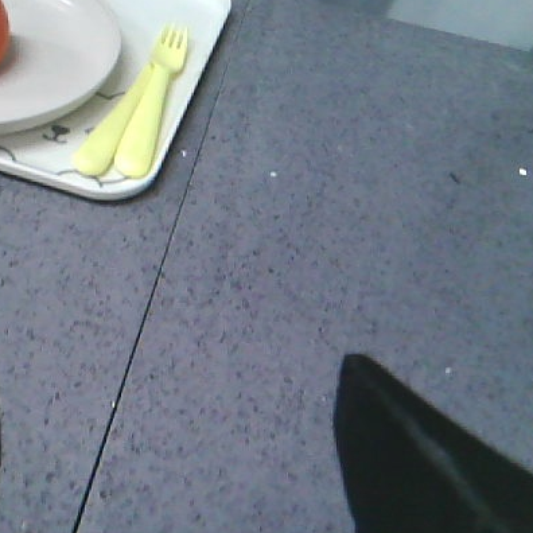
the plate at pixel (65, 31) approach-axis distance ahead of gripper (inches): 16
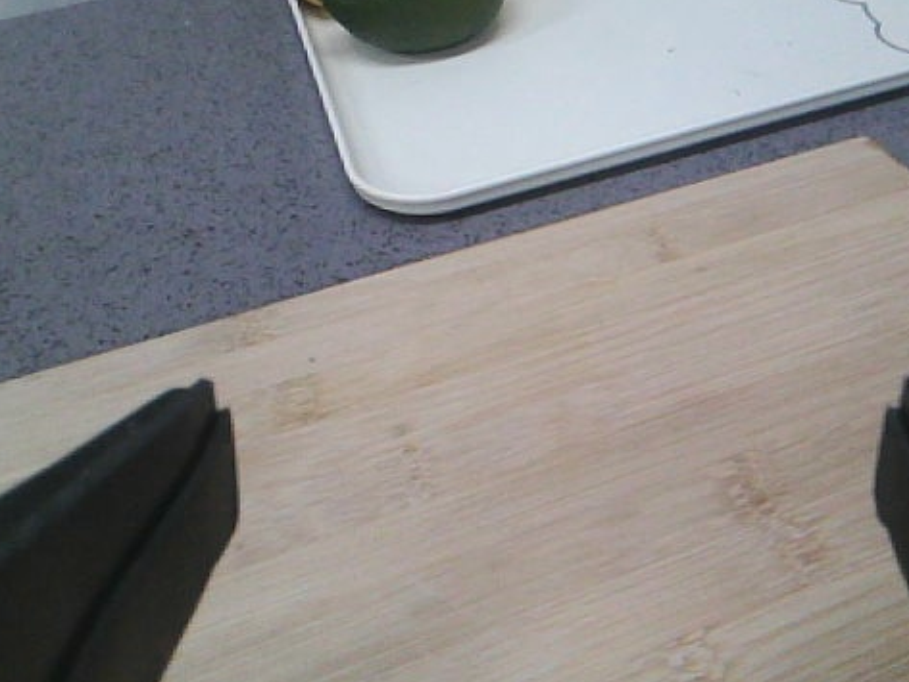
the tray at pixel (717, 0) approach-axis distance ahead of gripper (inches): 15
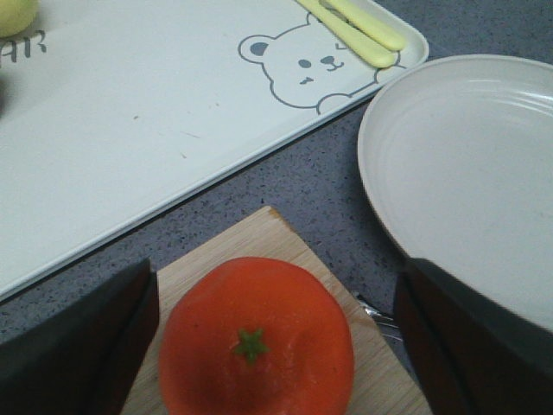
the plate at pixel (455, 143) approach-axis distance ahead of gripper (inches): 7
